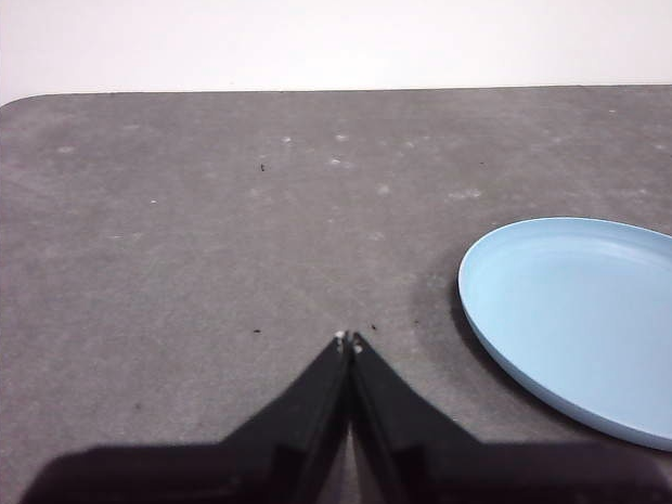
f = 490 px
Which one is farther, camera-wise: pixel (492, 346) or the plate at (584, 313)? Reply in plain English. Farther: the plate at (584, 313)
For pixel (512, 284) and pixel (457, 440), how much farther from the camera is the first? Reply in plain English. Pixel (512, 284) sits 262 mm further back.
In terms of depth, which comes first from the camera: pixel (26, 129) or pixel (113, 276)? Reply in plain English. pixel (113, 276)
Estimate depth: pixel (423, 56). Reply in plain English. It's roughly 746 mm from the lens.
